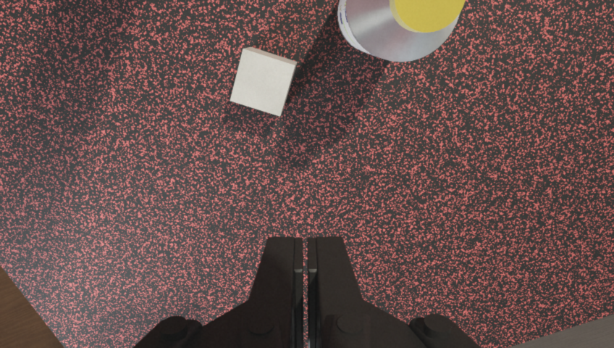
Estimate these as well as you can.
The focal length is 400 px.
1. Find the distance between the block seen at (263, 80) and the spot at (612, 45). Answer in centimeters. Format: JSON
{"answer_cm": 28.9}
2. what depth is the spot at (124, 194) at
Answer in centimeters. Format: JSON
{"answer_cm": 38.6}
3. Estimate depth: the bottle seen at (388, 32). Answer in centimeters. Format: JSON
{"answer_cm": 20.3}
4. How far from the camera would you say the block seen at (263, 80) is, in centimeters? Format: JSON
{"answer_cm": 30.9}
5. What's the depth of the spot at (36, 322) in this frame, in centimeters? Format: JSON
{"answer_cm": 118.8}
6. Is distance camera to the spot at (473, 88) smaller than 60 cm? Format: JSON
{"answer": true}
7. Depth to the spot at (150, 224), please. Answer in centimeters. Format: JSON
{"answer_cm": 39.6}
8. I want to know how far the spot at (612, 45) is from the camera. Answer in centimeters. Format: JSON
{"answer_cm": 33.4}
